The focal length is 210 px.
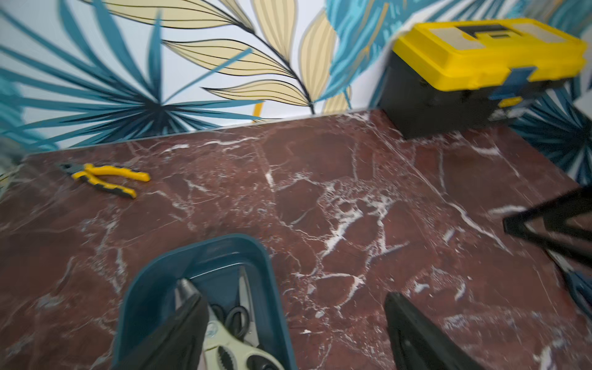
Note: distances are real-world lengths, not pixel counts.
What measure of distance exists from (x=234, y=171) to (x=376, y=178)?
0.29 metres

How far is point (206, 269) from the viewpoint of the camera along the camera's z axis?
30.4 cm

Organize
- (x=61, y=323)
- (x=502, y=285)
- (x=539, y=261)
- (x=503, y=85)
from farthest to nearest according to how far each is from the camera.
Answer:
(x=503, y=85), (x=539, y=261), (x=502, y=285), (x=61, y=323)

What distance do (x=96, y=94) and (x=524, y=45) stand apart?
0.82 m

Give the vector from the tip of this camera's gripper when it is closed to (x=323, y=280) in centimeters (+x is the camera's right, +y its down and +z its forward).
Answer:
(4.1, 8.5, 21.5)

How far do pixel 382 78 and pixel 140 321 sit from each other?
2.140 feet

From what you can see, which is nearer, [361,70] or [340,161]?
[340,161]

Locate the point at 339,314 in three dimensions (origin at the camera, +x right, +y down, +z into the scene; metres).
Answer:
(0.061, 0.169, 0.286)

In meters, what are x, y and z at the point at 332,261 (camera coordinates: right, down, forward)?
(0.059, 0.114, 0.328)

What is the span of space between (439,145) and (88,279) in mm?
703

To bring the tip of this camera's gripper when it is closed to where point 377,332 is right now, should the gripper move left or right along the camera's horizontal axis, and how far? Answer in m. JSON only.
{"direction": "right", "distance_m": 0.109}

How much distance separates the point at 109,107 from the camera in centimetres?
42.0

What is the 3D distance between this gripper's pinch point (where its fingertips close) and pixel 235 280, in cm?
23.8

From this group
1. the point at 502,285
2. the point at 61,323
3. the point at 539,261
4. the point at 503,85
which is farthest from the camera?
the point at 503,85

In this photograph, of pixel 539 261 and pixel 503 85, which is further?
pixel 503 85

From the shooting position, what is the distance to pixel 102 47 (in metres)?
0.35

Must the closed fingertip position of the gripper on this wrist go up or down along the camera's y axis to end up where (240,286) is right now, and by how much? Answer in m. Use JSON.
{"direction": "down", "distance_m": 0.085}

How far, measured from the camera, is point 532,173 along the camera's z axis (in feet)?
1.50

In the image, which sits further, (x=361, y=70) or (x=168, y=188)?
(x=361, y=70)

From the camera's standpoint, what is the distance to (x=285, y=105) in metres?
0.53

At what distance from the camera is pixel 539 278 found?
326 millimetres

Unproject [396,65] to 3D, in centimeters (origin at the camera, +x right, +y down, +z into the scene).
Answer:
(22.9, -25.0, 46.8)

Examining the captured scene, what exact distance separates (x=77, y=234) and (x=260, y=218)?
291 millimetres

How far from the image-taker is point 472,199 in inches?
16.08

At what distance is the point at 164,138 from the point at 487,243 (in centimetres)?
66.1

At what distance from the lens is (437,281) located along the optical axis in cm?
31.6

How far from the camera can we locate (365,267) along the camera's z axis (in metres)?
0.32
